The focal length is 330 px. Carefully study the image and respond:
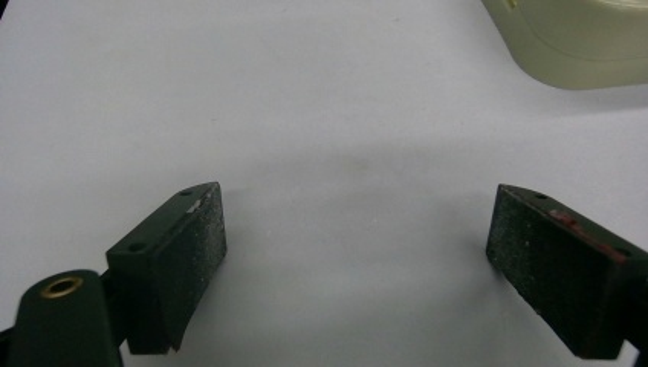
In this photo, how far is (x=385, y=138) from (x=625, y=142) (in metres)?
0.086

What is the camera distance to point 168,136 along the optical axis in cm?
12.2

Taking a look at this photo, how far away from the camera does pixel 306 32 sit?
0.147 m

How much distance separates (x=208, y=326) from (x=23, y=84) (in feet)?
0.423

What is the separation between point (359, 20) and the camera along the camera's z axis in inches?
5.93

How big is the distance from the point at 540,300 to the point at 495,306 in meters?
0.023

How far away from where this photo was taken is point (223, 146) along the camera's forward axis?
0.120m

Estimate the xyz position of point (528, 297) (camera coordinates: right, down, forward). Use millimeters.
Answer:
(47, 26, 76)

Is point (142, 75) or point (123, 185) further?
point (142, 75)

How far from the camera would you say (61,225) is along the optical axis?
0.095m

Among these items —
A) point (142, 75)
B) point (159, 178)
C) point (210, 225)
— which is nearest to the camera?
point (210, 225)

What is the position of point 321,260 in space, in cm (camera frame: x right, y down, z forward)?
(-0.1, 2.3, 10.0)

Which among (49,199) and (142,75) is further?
(142,75)

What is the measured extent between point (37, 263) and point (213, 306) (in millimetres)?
49

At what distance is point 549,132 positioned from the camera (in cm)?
12.1

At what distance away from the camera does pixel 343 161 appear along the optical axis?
0.116m

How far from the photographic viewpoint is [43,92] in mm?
134

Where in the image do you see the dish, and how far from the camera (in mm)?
[570,42], 117 mm
